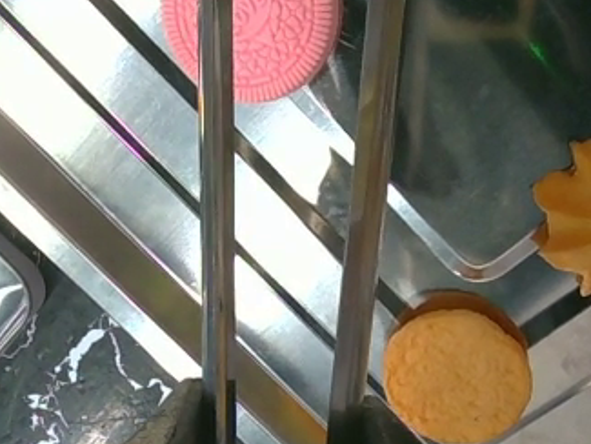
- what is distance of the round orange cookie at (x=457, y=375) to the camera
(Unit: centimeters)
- Roughly 20.1 cm
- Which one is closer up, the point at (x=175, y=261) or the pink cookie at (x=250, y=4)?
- The pink cookie at (x=250, y=4)
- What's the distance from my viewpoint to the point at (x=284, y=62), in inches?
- Roughly 7.3 in
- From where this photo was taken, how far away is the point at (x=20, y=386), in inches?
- Roughly 9.7 in
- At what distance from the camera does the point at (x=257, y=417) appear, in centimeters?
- Roughly 21.8 cm
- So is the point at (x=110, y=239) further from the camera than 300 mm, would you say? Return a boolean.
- False
